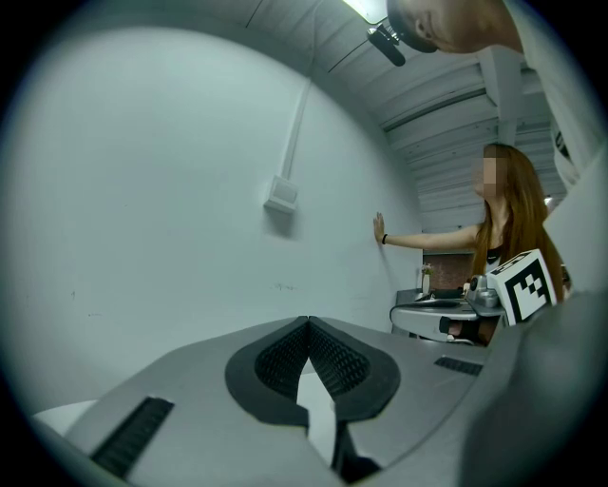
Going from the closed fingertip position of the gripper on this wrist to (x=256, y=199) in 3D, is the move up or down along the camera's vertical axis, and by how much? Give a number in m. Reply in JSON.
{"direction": "up", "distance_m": 0.182}

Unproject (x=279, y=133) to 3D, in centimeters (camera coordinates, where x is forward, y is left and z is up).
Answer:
(44.1, 9.4, 40.2)

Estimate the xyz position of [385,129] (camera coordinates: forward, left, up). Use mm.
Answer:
(1158, -838, 1207)

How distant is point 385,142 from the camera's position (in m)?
1.11

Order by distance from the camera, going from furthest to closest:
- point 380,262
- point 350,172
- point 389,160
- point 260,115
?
point 389,160 → point 380,262 → point 350,172 → point 260,115

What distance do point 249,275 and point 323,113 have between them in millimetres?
838

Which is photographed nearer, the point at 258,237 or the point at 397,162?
the point at 258,237

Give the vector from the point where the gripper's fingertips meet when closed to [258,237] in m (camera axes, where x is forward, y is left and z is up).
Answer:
(0.277, 0.138, 0.073)

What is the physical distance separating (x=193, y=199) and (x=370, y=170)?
36.54 inches

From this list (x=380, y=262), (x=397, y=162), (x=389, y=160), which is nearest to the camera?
(x=380, y=262)

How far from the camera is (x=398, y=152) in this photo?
1359 millimetres

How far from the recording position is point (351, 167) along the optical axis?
0.68m

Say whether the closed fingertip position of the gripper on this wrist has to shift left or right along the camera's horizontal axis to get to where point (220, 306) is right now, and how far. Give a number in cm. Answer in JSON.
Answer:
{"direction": "left", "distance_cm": 22.1}

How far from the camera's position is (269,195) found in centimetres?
36.9

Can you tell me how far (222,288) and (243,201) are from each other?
23.6 centimetres

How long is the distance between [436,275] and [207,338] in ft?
21.03

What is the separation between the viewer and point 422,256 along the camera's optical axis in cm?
157.6

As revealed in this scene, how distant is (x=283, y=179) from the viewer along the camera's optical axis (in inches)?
15.36

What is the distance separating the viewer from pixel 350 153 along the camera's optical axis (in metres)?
0.69

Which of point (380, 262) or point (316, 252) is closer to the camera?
point (316, 252)

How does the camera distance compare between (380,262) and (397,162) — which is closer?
(380,262)

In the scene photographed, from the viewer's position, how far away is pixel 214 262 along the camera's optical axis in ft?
1.03

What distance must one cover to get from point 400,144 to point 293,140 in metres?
1.32

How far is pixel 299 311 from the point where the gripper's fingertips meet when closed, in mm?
379

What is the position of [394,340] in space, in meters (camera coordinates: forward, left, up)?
(0.064, -0.050, -0.054)

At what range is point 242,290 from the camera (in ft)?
1.15

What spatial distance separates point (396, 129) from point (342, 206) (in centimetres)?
136.6
